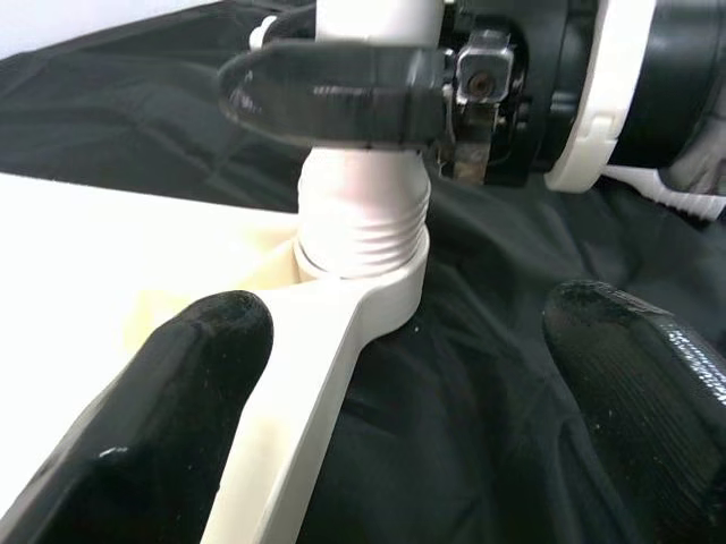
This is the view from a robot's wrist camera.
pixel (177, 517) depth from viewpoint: 6.4 centimetres
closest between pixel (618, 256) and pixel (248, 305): pixel (248, 305)
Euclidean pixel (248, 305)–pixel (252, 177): 22.3 centimetres
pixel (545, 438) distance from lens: 17.9 centimetres
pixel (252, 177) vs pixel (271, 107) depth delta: 19.1 centimetres
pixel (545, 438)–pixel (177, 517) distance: 15.2 centimetres
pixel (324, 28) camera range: 12.4 centimetres
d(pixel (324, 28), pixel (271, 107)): 3.4 centimetres
